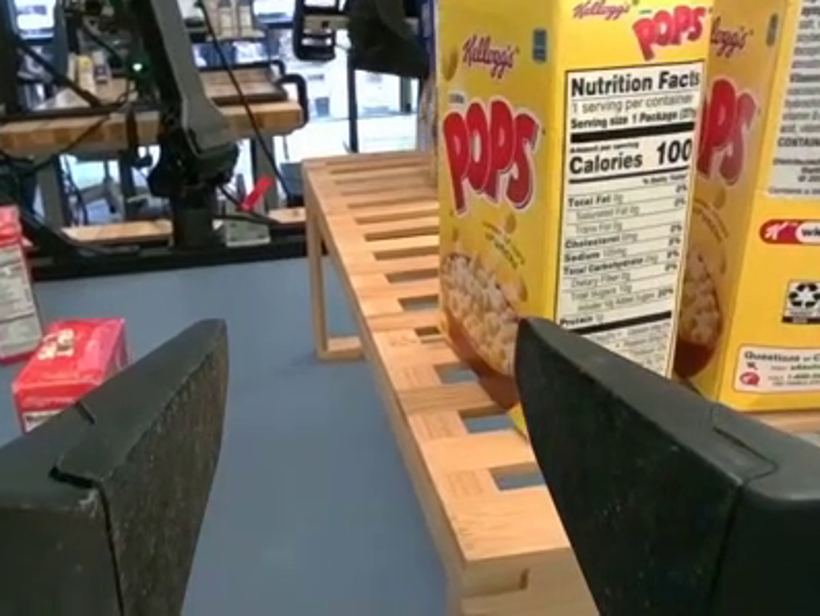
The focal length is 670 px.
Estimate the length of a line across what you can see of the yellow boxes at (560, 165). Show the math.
True size ≈ 7.4 cm
Edges: (438, 165), (692, 165)
Size in pixels = 692 - 438 = 254 px
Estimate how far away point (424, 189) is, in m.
0.426
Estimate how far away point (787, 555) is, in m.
0.055
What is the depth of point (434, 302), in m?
0.278
